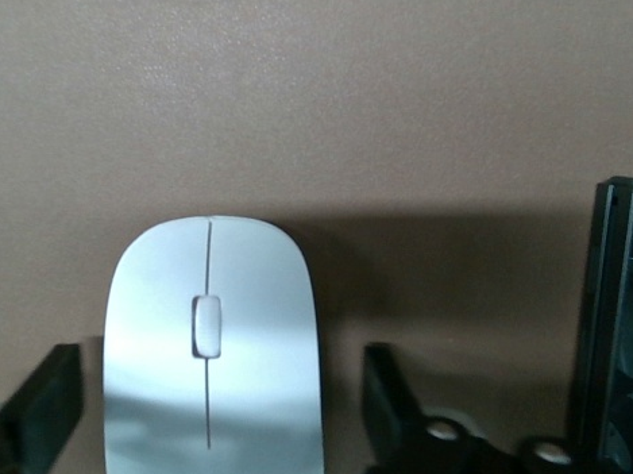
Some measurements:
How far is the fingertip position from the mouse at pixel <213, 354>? 31 millimeters
